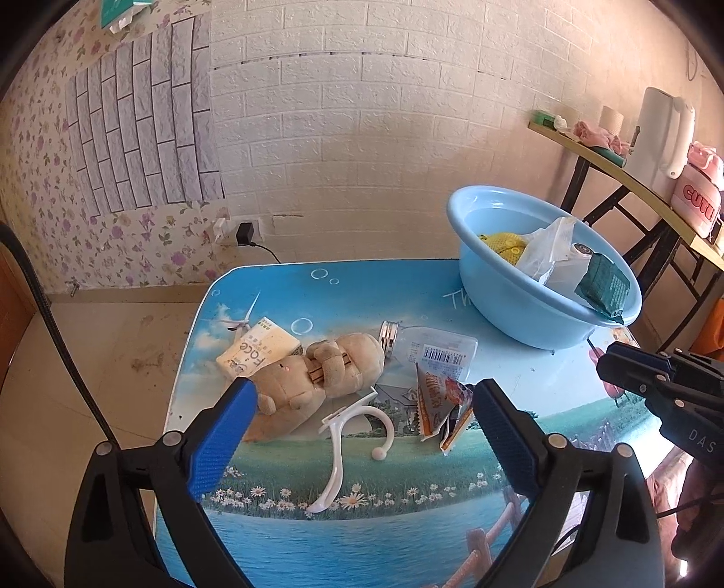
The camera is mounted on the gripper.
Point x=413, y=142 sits 64.7 centimeters from the camera.
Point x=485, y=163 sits 68.6 centimeters from the camera.
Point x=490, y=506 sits 14.7 centimeters from the camera.
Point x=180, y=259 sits 85.8 centimeters from the camera.
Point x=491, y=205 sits 33.5 centimeters from the camera.
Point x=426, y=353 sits 21.7 centimeters from the camera.
